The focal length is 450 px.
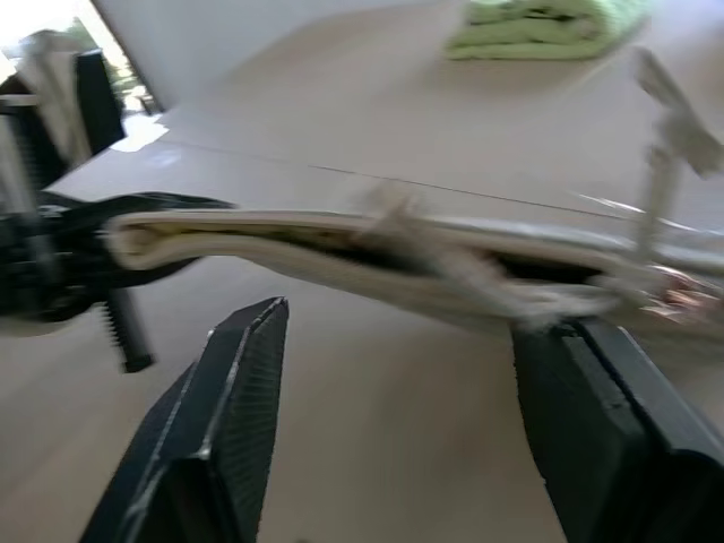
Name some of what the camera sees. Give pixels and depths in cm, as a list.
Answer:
- pouch (339, 244): 10.9 cm

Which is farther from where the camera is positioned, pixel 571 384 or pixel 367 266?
pixel 367 266

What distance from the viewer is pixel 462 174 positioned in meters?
0.295

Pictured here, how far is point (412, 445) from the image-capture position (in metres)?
0.161

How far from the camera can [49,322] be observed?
184mm

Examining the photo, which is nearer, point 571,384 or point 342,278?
point 571,384

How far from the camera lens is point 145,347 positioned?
202 mm

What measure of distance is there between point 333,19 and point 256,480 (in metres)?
0.826

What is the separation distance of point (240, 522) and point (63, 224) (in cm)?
15.0

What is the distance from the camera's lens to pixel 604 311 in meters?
0.081

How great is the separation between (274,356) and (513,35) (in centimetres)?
38.7

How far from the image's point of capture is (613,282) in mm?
84

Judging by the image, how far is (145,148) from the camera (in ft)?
1.879

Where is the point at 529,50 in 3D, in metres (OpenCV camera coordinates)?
(0.145, -0.185, 0.369)

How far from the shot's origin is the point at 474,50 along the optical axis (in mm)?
408

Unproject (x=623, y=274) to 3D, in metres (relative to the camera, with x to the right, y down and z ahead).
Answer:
(0.051, 0.000, 0.084)

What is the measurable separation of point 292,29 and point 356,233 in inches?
34.98

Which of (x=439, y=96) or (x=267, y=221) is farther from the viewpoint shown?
(x=439, y=96)
